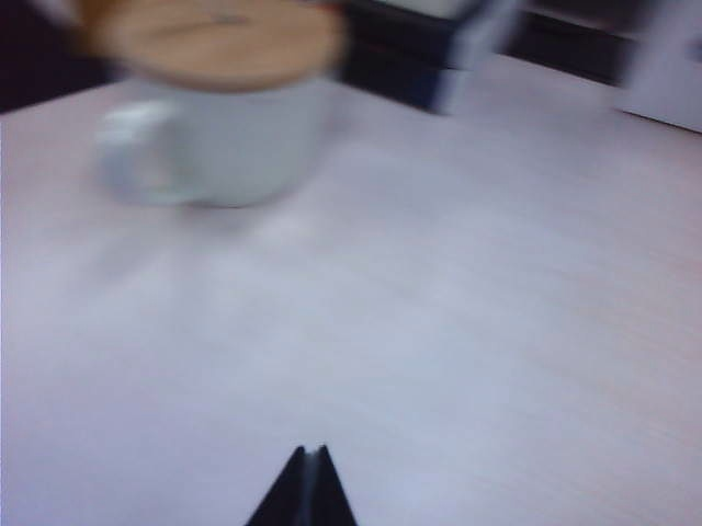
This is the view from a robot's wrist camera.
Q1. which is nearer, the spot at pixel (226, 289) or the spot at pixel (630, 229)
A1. spot at pixel (226, 289)

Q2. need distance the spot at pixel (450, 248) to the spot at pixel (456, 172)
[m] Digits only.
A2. 0.066

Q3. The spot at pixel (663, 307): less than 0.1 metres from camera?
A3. nope

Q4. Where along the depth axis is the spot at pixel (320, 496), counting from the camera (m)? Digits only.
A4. 0.083

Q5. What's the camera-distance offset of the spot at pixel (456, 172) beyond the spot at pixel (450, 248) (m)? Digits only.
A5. 0.045

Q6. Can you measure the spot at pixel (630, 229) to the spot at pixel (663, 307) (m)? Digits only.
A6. 0.056

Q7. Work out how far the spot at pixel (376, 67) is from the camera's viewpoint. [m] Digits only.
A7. 0.349

